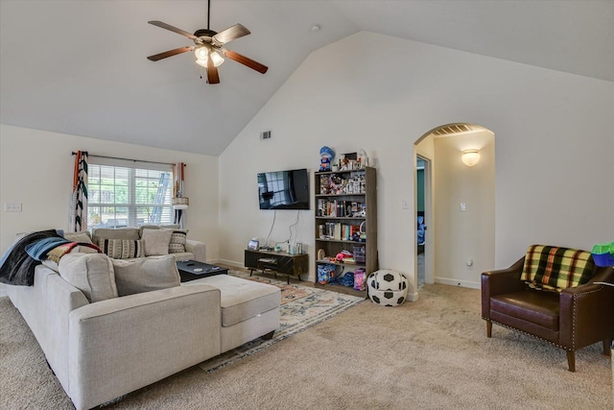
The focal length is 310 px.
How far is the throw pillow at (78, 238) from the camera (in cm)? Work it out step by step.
Edges: (64, 234), (90, 238)
True span ≈ 36.4 cm
Span in the image = sqrt((90 - 64)^2 + (238 - 234)^2) = 26 px
Depth = focal length * true span / span in the image = 310 * 36.4 / 26 = 434.0 cm
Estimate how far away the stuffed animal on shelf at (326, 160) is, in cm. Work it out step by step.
Edges: (326, 146), (326, 171)
True span ≈ 37.8 cm
Span in the image = 171 - 146 = 25 px
Depth = focal length * true span / span in the image = 310 * 37.8 / 25 = 468.7 cm
